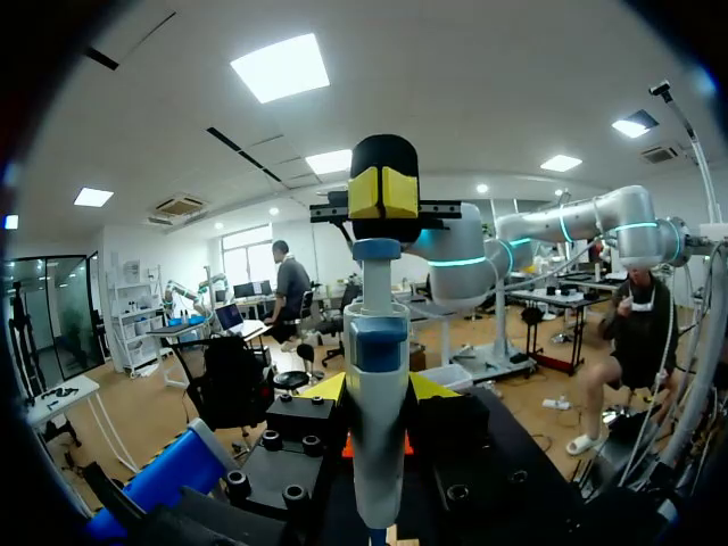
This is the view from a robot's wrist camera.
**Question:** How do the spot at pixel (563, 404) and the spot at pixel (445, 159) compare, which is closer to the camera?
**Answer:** spot at pixel (563, 404)

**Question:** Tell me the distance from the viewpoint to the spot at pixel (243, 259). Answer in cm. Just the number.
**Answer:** 538

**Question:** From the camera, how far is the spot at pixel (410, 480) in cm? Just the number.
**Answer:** 37

